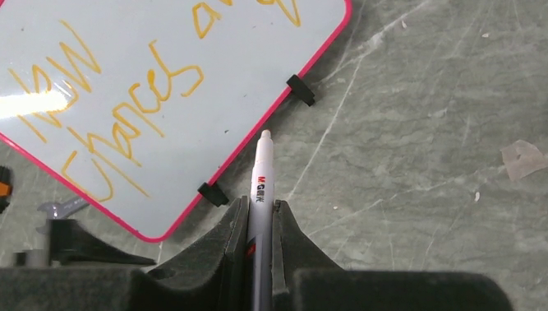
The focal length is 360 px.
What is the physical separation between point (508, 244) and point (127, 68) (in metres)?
0.395

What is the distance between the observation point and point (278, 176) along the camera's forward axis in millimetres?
397

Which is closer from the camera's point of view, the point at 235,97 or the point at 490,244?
the point at 490,244

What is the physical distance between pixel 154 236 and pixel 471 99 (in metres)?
0.362

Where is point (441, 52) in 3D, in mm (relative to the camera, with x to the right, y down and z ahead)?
(165, -102, 351)

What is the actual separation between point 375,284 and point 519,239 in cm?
33.6

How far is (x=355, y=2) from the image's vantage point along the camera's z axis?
39.7cm

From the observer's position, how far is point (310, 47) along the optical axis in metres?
0.369

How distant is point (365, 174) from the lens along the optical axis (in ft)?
1.178

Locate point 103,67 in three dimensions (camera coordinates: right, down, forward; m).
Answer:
(-0.176, -0.090, 0.368)

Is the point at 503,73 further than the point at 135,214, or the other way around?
the point at 135,214

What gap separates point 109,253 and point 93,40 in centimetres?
21.8

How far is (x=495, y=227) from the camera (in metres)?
0.306

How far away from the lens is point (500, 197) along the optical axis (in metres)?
0.308

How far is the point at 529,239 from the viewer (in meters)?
0.295

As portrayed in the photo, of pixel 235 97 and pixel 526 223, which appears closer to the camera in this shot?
pixel 526 223

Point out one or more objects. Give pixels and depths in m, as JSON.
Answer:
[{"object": "grey-white marker", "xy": [261, 171], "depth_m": 0.153}]

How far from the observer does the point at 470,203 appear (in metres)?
0.317
